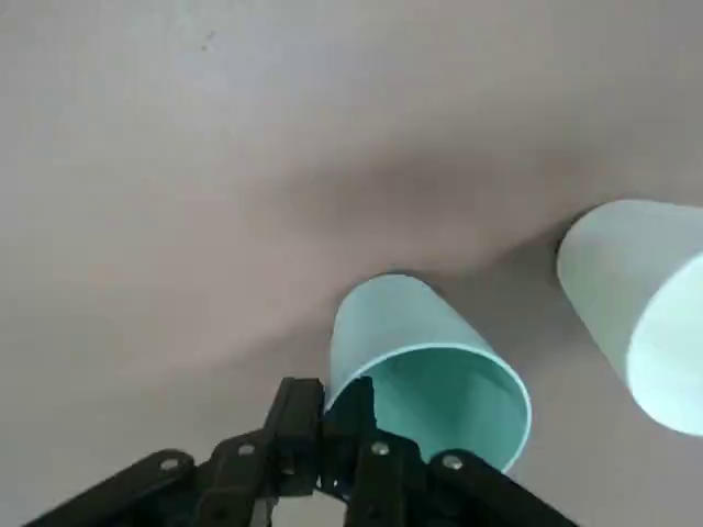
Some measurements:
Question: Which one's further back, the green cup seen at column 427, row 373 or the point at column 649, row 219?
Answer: The green cup seen at column 427, row 373

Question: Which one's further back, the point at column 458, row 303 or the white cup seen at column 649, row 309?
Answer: The point at column 458, row 303

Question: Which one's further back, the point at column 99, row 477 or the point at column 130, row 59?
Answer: The point at column 99, row 477

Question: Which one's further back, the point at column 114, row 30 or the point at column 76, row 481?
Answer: The point at column 76, row 481

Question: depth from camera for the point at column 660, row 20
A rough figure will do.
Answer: 0.17 m

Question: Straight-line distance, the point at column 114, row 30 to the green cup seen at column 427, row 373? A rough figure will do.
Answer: 0.21 m

